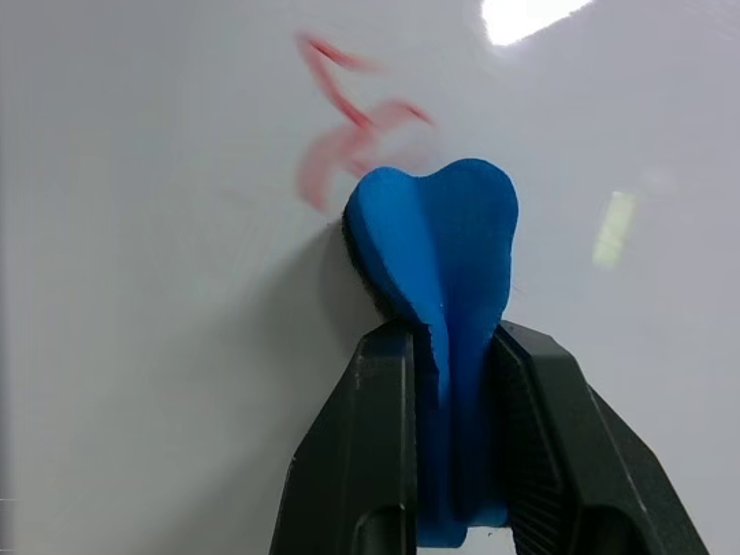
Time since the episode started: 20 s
Are the camera and the scribble at (348, 145) more than 57 millimeters apart? Yes.
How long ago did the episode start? The episode started 20 seconds ago.
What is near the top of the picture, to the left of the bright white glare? A smudged red scribble
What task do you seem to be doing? I seem to be wiping red marker off a whiteboard with an eraser.
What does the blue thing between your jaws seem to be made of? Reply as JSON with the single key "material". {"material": "foam"}
